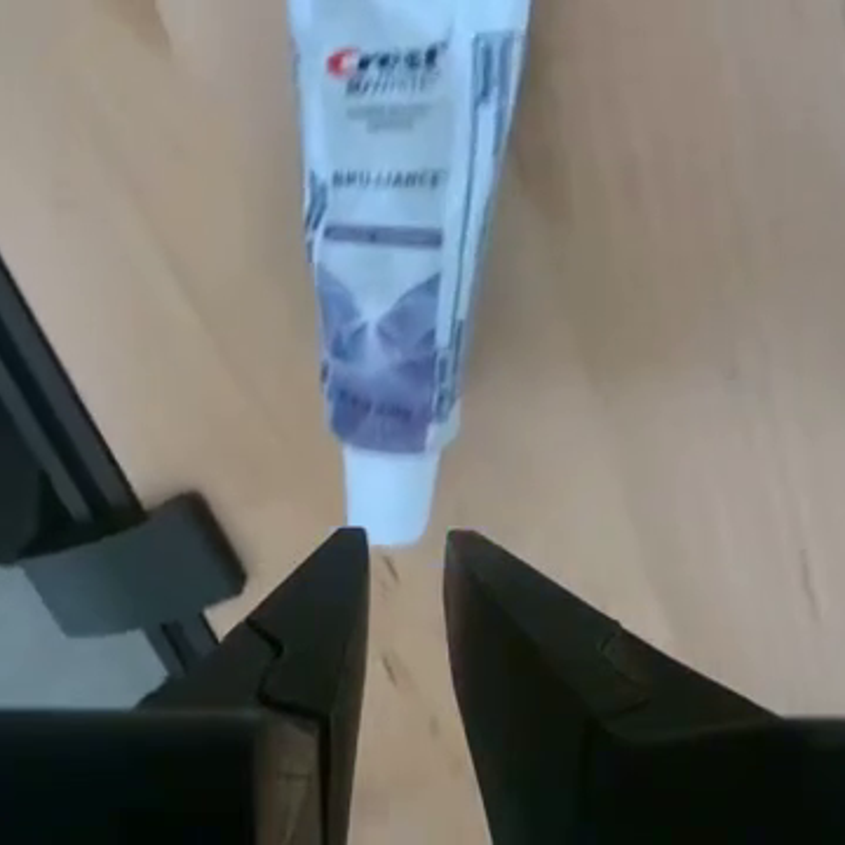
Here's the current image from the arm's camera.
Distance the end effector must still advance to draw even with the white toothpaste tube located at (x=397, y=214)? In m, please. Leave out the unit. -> 0.023
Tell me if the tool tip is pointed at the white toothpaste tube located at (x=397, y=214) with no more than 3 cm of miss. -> No
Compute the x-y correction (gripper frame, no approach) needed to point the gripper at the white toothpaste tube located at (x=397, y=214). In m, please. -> left 0.003, then up 0.046
